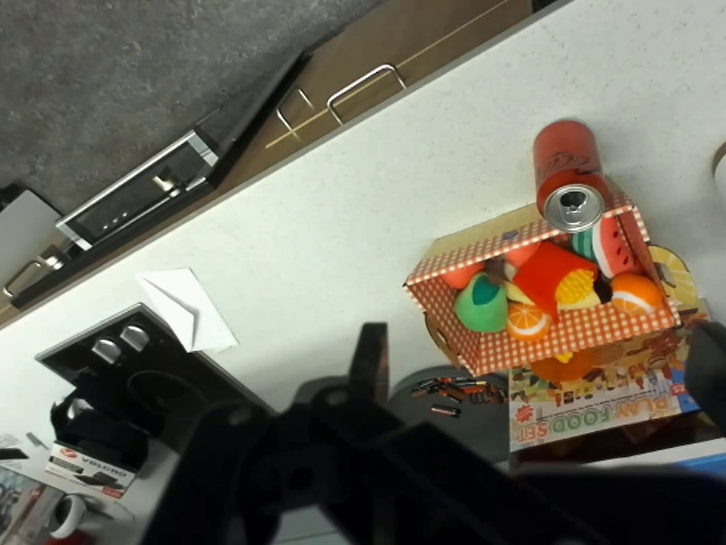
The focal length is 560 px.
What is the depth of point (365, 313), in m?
0.826
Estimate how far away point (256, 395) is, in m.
0.996
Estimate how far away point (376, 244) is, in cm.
73.7
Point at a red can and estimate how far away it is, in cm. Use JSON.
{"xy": [570, 181], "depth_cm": 50.6}
